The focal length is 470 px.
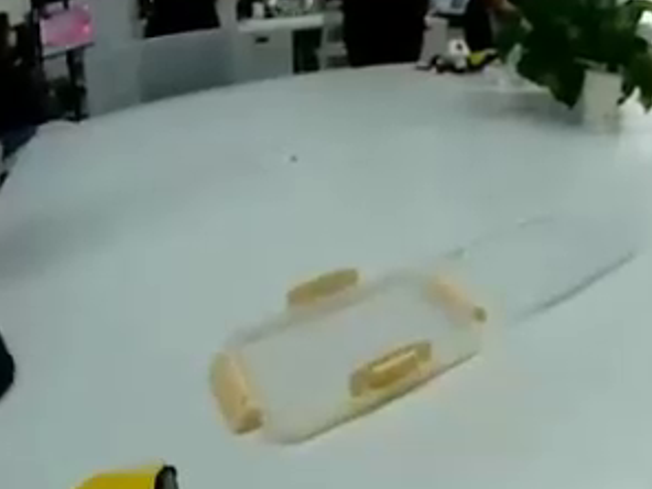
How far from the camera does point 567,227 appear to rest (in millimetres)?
457

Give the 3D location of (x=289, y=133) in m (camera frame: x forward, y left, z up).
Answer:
(0.770, 0.065, 0.184)

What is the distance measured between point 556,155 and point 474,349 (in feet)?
1.480

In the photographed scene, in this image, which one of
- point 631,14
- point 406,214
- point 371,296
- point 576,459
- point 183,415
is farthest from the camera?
point 631,14

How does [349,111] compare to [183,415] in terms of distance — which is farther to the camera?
[349,111]

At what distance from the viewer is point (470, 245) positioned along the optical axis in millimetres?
442

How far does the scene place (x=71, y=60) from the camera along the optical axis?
2.505 m

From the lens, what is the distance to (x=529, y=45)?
29.88 inches

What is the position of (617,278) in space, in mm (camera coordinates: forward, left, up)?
(374, -269, -32)

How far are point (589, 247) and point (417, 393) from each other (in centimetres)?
26.0

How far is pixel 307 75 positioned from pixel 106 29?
3708 mm

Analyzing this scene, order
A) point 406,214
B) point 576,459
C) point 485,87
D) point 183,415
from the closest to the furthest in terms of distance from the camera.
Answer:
point 576,459 → point 183,415 → point 406,214 → point 485,87

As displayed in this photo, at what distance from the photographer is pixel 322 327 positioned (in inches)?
14.18

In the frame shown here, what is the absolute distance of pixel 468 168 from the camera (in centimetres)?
60.4

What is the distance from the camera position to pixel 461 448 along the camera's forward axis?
0.833ft

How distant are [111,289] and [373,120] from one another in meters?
0.553

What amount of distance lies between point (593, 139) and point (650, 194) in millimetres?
217

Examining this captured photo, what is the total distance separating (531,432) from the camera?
25.4 cm

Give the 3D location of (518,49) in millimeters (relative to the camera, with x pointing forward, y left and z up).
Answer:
(813, -363, 393)

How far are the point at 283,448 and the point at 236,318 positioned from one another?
0.135 metres

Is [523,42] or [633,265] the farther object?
[523,42]

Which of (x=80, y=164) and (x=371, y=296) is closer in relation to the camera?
(x=371, y=296)

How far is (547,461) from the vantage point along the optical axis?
9.21 inches
